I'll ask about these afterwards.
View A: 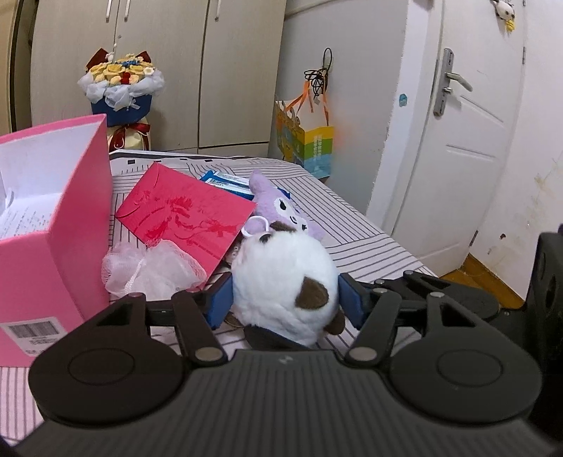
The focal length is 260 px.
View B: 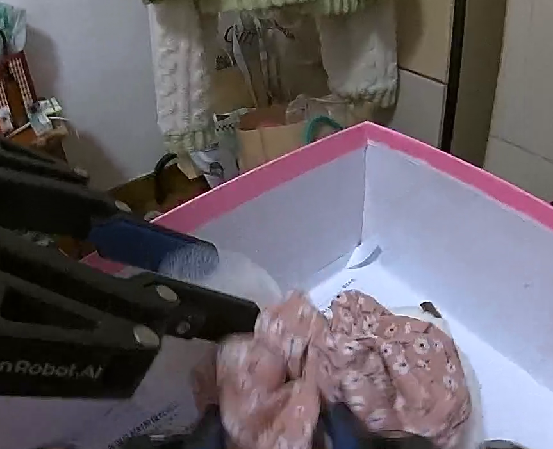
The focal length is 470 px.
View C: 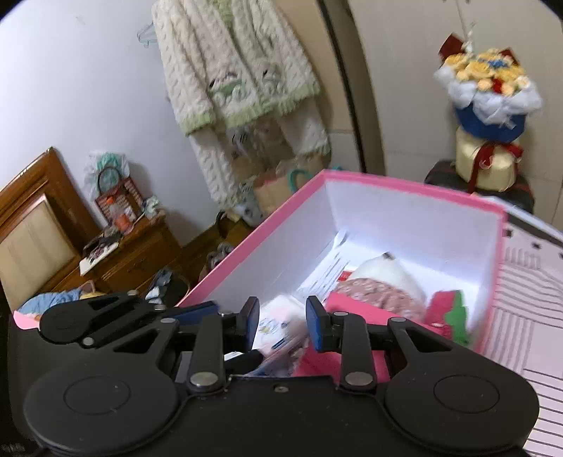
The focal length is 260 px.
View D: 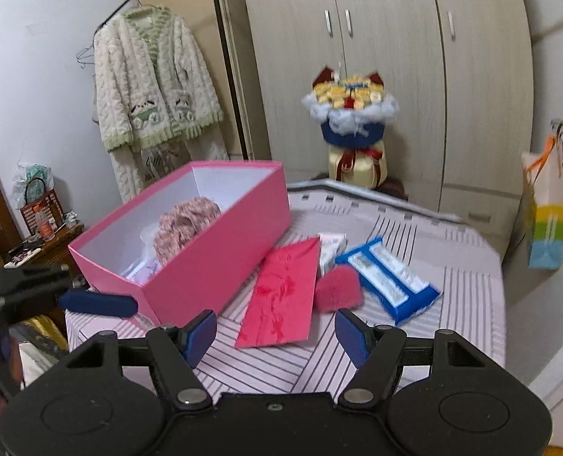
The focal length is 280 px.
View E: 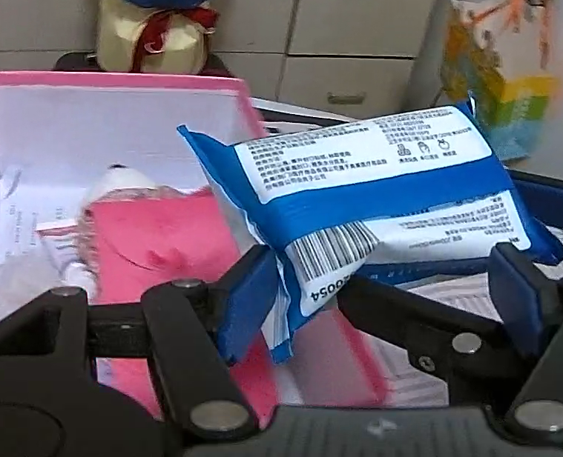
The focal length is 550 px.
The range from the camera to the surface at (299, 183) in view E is 0.16 meters.
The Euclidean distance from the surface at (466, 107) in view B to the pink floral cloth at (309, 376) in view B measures 1.02 meters.
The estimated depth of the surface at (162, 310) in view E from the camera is 0.10 meters.
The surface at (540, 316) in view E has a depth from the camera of 0.10 meters.
